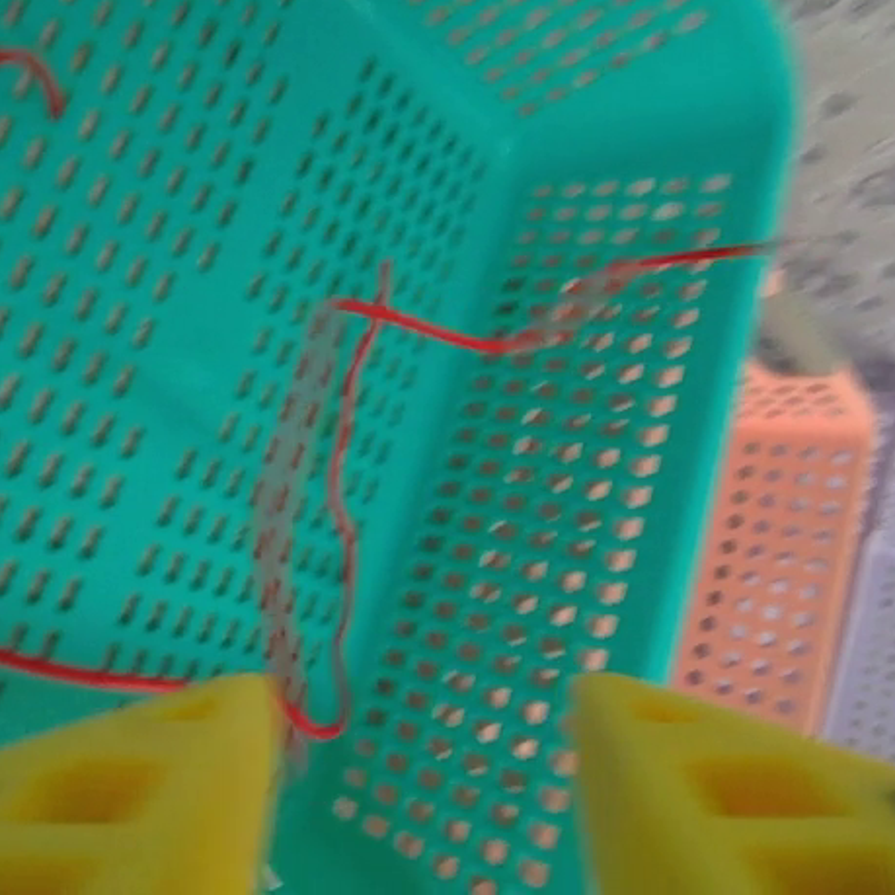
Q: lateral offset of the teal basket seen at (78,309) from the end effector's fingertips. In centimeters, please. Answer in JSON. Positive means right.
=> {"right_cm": -9.5}
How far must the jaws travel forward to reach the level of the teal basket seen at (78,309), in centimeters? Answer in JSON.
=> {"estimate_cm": 13.4}
